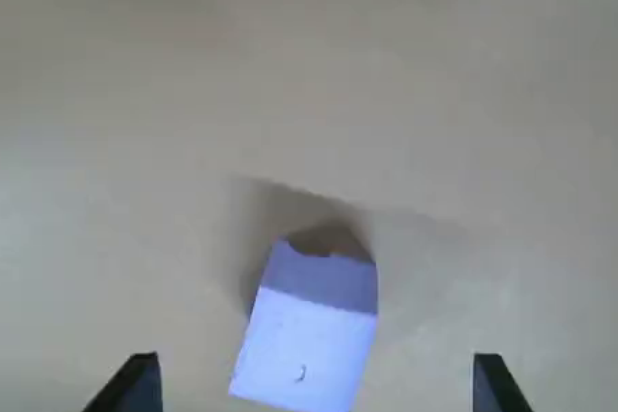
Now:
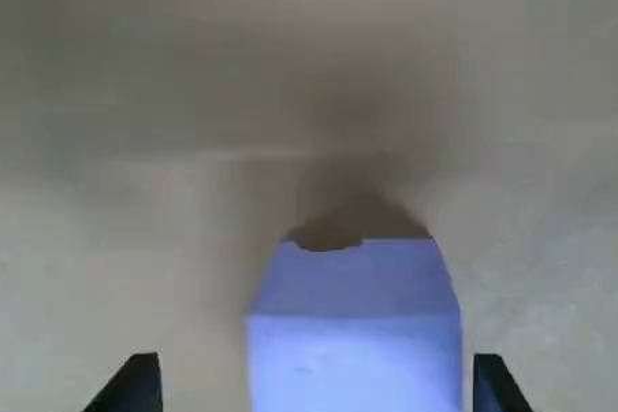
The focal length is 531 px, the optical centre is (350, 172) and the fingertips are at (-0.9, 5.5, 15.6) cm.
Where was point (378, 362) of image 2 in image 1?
[321, 335]
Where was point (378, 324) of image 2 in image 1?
[329, 309]
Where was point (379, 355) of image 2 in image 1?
[325, 327]
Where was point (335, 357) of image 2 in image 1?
[300, 327]
